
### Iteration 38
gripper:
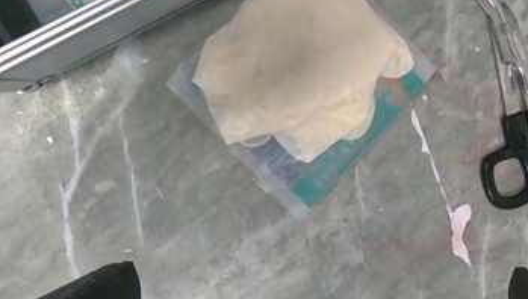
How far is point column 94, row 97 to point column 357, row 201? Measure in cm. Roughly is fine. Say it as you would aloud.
thirteen centimetres

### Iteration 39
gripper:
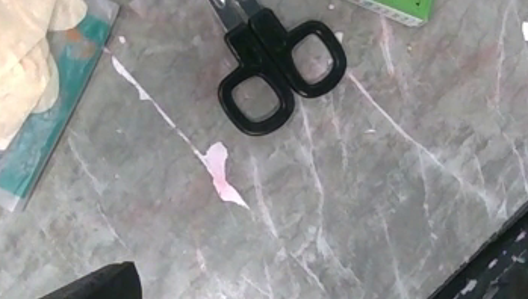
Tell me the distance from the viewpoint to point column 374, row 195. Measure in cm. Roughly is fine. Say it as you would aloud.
thirty-two centimetres
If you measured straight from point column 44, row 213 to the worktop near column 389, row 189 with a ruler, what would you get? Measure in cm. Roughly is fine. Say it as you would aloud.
sixteen centimetres

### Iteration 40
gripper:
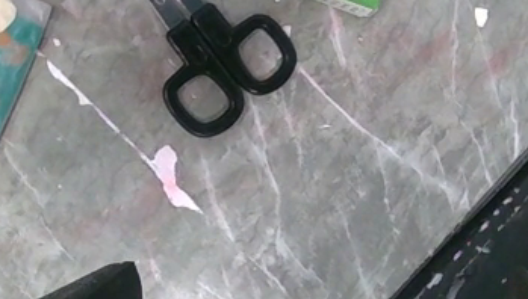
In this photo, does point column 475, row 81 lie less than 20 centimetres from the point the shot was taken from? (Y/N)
N
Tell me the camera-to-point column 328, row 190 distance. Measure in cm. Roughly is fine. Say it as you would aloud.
thirty-two centimetres

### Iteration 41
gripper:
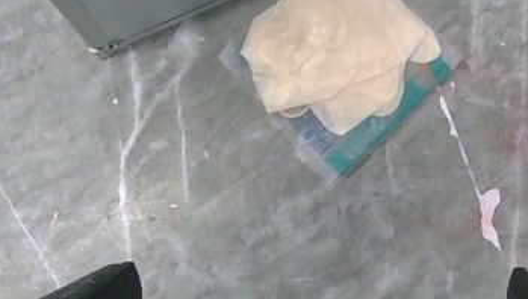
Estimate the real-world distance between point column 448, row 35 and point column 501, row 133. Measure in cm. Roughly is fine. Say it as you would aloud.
six centimetres

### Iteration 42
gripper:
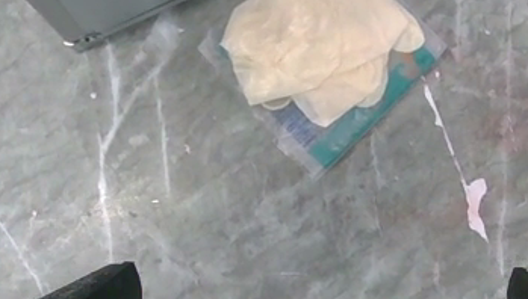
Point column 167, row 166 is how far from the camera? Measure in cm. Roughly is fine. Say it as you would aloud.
thirty-three centimetres

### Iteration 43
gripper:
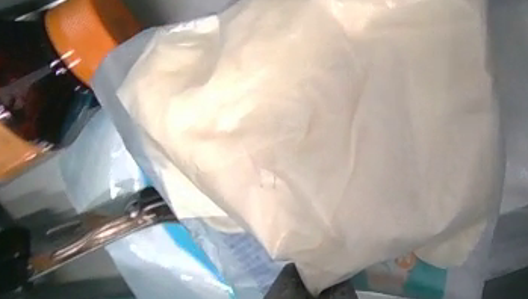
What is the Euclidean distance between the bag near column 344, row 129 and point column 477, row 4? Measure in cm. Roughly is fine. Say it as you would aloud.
four centimetres
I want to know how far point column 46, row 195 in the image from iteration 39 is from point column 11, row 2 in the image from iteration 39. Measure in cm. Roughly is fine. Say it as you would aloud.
eight centimetres
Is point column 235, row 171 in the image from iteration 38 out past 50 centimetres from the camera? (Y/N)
N
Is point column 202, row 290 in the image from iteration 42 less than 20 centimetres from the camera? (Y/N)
N
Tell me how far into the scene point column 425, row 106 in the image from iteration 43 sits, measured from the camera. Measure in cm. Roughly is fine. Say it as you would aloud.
thirteen centimetres
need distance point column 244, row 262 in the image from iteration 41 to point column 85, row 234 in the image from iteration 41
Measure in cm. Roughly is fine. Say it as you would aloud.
eight centimetres
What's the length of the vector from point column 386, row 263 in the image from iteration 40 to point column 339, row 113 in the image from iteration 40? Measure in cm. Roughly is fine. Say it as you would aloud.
eight centimetres
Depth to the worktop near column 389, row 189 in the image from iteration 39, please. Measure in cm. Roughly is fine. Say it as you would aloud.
thirty-two centimetres
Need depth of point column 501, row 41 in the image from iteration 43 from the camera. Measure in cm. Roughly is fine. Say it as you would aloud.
twenty-two centimetres
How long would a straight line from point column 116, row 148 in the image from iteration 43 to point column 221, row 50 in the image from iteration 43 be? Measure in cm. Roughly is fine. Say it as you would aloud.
eleven centimetres
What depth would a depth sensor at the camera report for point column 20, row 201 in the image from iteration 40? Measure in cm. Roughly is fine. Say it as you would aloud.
twenty-eight centimetres
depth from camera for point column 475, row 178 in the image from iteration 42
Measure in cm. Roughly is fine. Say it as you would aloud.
thirty-three centimetres
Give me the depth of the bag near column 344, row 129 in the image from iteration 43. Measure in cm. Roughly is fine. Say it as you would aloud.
thirteen centimetres
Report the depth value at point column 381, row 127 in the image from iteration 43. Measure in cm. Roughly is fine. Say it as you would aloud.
thirteen centimetres
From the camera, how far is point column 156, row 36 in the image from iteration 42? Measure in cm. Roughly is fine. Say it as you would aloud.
thirty-three centimetres
